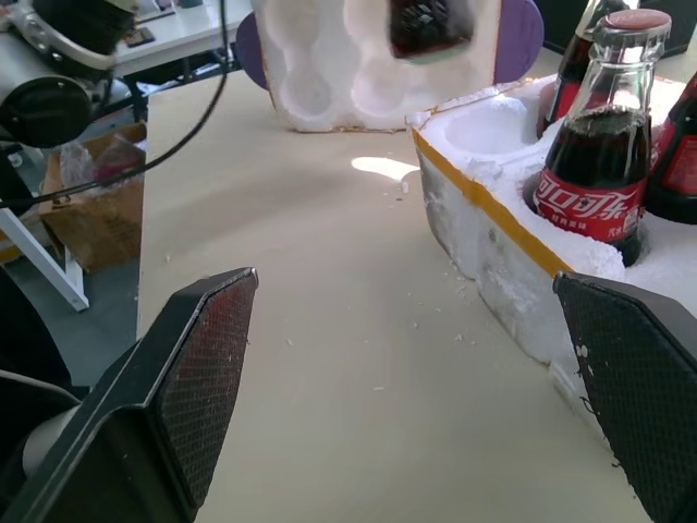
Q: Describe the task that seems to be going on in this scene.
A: A robot seems to be packing bottles of cola into, or unpacking them from, a foam tray.
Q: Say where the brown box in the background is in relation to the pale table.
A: On the floor, to the left of the table
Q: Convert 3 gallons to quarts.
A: 12 quarts
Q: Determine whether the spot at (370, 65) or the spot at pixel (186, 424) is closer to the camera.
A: the spot at pixel (186, 424)
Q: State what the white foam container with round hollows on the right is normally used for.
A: It is normally used to hold and protect items such as bottles during storage or shipping.
